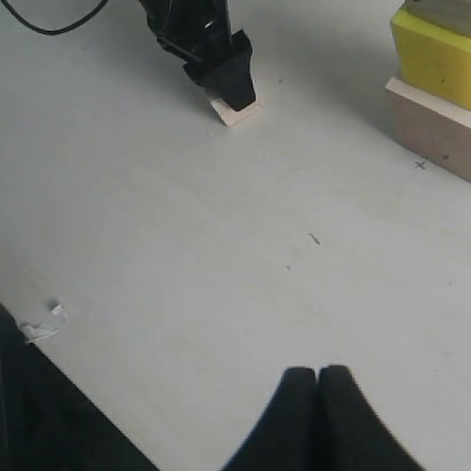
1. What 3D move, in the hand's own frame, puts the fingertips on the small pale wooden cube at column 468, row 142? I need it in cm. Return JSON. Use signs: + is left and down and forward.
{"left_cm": -11.3, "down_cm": -0.8, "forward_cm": 29.9}
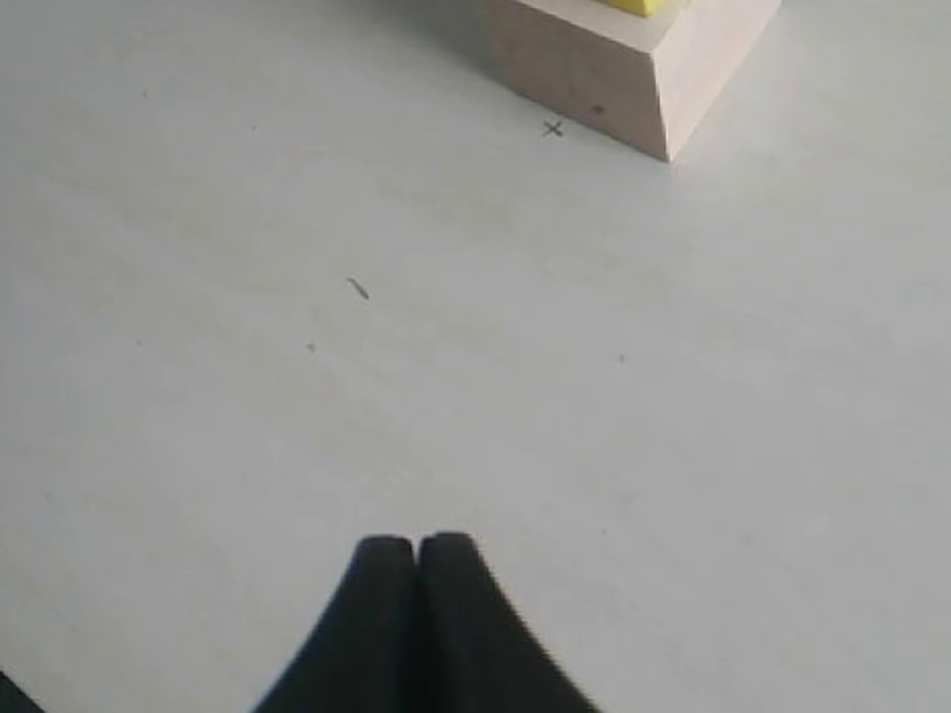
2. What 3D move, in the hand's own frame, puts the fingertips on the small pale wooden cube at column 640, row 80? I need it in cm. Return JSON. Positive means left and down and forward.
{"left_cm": -8.5, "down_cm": -3.3, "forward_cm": 26.4}
